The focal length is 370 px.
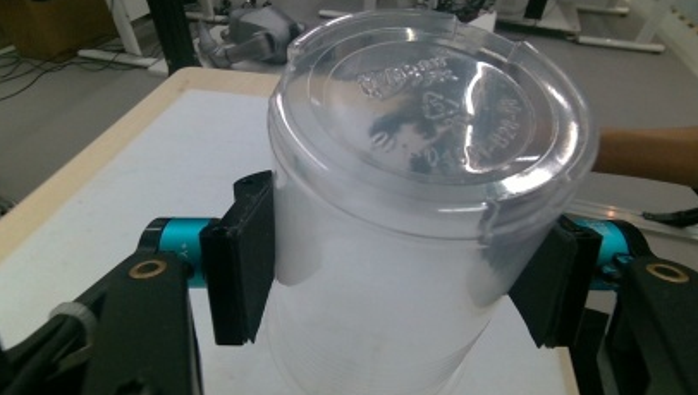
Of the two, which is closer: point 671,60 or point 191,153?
point 191,153

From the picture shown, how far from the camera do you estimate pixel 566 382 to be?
28.6 centimetres

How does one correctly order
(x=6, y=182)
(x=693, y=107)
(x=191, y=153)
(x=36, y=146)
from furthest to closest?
1. (x=693, y=107)
2. (x=36, y=146)
3. (x=6, y=182)
4. (x=191, y=153)

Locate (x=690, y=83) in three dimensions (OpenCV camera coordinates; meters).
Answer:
(1.897, -0.636, 2.054)

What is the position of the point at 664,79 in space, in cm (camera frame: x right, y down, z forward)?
(177.9, -66.5, 208.1)

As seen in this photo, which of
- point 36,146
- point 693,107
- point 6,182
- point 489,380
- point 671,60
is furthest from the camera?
point 671,60

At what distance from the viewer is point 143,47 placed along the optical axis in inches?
84.78

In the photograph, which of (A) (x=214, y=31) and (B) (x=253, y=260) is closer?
(B) (x=253, y=260)

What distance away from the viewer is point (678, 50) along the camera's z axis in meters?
2.365

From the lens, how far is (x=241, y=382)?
28.0 centimetres

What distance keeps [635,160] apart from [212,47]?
208.1 cm

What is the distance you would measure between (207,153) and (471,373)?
1.276 feet

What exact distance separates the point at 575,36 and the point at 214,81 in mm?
2601

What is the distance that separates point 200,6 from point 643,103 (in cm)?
280.5

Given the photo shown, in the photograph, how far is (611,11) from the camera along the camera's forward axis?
273.3 cm

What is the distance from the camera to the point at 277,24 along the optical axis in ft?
6.289

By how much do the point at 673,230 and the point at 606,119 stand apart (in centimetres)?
70.1

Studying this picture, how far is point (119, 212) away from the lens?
40.3 centimetres

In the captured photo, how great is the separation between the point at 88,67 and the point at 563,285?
2598mm

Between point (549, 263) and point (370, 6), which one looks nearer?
point (549, 263)

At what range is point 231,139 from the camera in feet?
1.655

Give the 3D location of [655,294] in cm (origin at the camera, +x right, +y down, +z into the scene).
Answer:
(5.2, 1.7, 6.3)

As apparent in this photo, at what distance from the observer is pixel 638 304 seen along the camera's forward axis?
0.208 feet
